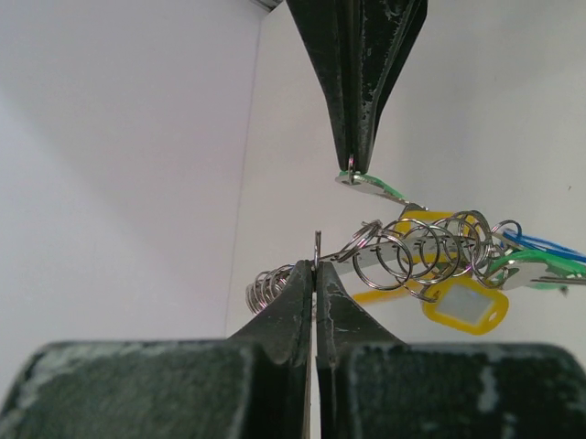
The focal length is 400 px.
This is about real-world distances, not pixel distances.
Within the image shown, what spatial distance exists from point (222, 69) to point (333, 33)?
0.794m

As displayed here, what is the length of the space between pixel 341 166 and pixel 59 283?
63.0 centimetres

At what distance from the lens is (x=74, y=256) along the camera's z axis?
66.9cm

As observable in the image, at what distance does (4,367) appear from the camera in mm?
602

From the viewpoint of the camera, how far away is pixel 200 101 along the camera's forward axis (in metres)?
0.828

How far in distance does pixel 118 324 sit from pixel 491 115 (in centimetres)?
65.9

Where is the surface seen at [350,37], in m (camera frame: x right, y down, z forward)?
(0.020, -0.064, 0.137)

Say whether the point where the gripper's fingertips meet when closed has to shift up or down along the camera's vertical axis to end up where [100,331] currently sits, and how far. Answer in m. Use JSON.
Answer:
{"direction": "down", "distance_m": 0.169}

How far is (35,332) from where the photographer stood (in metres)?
0.629

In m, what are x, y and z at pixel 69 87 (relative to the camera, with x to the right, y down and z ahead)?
(-0.374, -0.222, 0.687)

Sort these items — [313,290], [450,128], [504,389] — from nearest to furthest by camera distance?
[504,389], [313,290], [450,128]

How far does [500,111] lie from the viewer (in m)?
0.418

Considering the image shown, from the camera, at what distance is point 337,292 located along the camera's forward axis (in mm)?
109

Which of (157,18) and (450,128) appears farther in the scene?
(157,18)

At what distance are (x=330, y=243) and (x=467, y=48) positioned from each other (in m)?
0.320

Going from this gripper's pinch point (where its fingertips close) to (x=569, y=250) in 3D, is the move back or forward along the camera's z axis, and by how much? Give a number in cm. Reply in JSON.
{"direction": "forward", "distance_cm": 18.6}

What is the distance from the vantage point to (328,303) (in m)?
0.100

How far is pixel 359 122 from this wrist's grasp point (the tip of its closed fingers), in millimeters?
61

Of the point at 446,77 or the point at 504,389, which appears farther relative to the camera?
the point at 446,77

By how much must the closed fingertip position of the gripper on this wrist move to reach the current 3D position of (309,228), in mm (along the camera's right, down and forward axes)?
(19, -4, 505)

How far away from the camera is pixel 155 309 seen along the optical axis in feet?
2.416

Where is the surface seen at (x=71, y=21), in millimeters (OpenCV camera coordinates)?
(-376, -338, 699)

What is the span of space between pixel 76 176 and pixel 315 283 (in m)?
0.675

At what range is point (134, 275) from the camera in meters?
0.721

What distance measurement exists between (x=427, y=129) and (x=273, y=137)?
371 millimetres

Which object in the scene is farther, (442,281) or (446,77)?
(446,77)

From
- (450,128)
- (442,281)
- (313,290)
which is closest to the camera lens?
(313,290)
